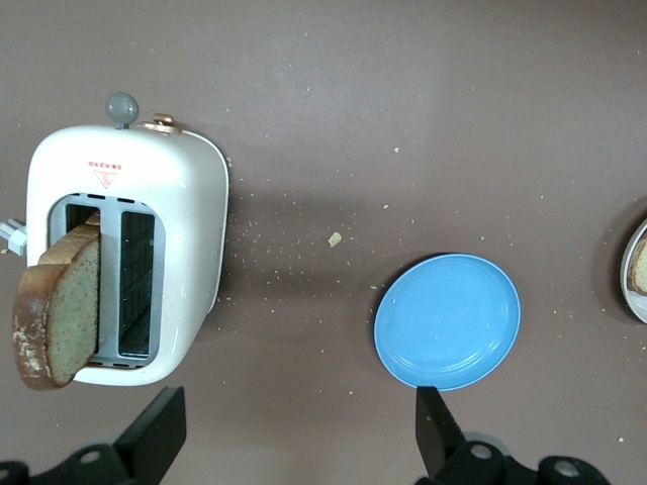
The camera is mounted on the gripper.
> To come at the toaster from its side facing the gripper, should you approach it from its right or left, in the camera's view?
right
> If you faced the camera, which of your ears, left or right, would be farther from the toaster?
left
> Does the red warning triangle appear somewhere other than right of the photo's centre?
yes
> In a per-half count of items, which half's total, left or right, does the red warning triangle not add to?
right
